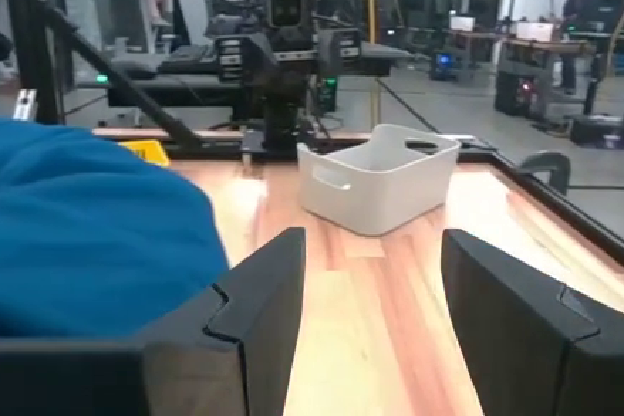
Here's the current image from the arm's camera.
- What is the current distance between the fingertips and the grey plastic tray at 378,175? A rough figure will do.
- About 38 centimeters
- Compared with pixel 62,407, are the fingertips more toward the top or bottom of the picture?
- Top
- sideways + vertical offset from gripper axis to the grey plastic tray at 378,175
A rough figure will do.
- 3 centimeters to the right and 12 centimeters down
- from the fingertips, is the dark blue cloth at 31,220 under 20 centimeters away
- Yes
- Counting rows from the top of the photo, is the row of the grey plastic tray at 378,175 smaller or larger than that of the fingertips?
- Smaller
